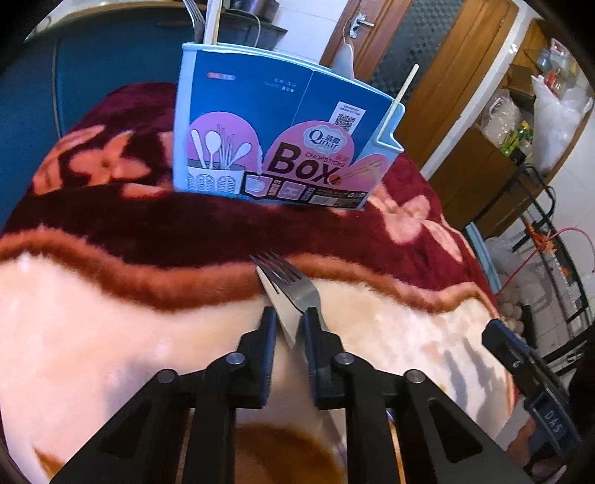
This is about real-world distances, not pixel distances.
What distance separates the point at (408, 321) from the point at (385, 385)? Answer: 10.8 centimetres
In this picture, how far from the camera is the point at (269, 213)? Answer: 17.6 centimetres
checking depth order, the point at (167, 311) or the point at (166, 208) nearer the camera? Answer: the point at (167, 311)
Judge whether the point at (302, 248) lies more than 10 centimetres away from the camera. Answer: yes
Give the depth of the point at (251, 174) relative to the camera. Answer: 15.7 centimetres
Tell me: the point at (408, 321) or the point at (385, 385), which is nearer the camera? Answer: the point at (385, 385)
